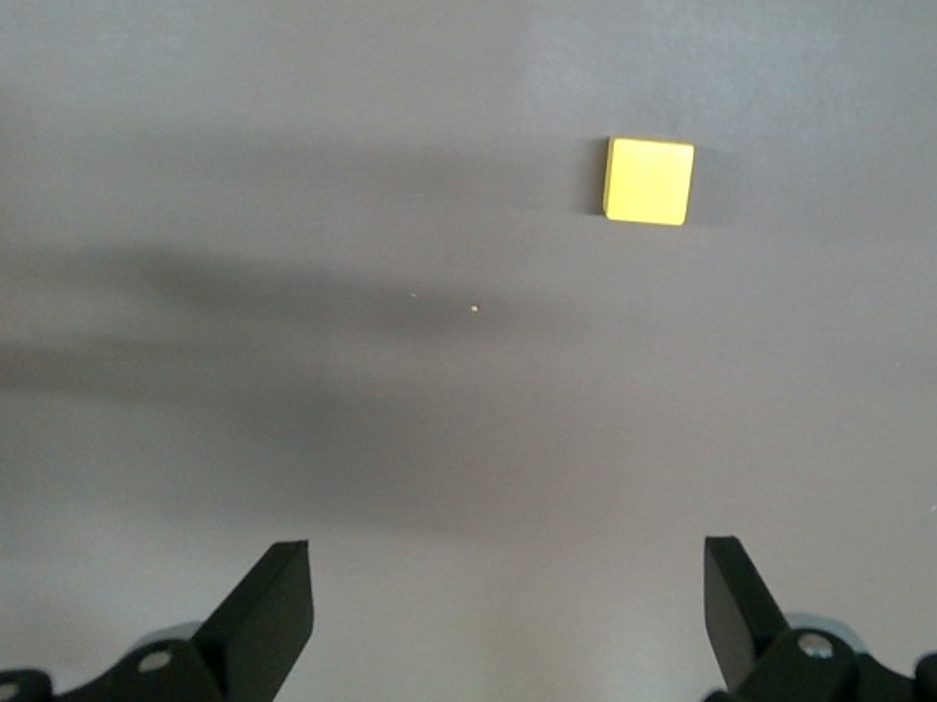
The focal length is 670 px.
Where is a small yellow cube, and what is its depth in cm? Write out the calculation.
Position in the image: (645, 170)
Opposite edges: (605, 178), (688, 185)
Span in pixels = √((688 − 605)² + (185 − 178)²) = 83 px
Real span ≈ 5.0 cm
Depth = focal length × real span / span in pixels = 670 × 5.0 / 83 = 40.4 cm
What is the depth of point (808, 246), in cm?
46.0
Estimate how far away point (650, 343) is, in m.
0.483
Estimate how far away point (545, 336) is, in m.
0.485
